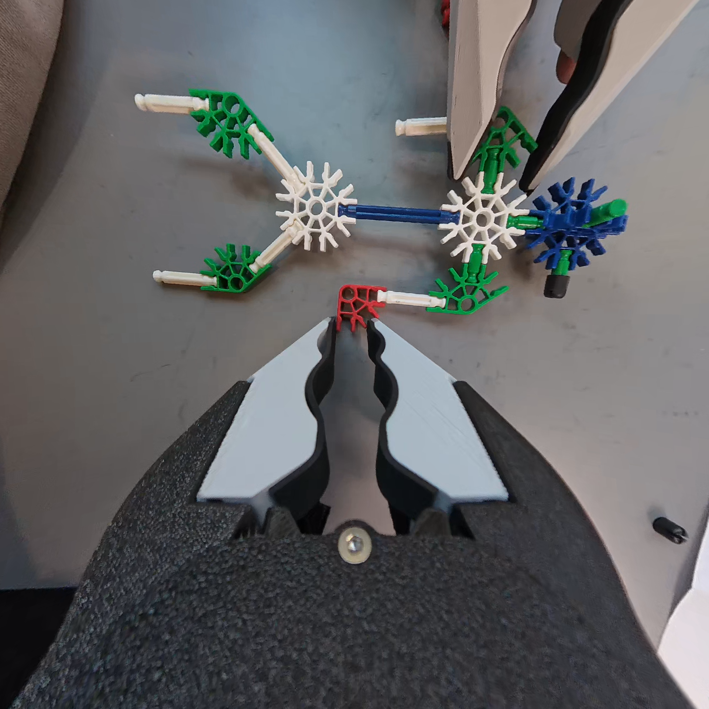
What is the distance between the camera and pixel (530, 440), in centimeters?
15.5 cm
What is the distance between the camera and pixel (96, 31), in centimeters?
15.2 cm
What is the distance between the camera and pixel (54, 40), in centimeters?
14.1 cm
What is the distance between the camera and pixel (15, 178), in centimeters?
15.6 cm
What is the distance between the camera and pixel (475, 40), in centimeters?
9.6 cm
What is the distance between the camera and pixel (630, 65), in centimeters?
9.9 cm
